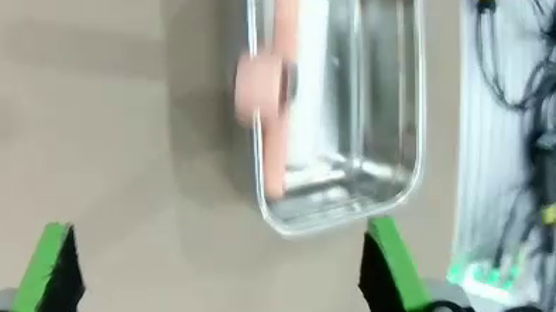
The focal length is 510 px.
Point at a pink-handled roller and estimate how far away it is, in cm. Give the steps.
Pixel: (263, 75)
Opposite edges: (236, 75), (287, 80)
Span in pixels = sqrt((287 - 236)**2 + (80 - 75)**2) = 51 px
True span ~ 2.6 cm
Distance from the camera = focal length * true span / span in pixels = 510 * 2.6 / 51 = 26.0 cm
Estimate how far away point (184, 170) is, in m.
0.316
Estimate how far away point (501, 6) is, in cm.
66.2
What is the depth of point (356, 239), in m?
0.383
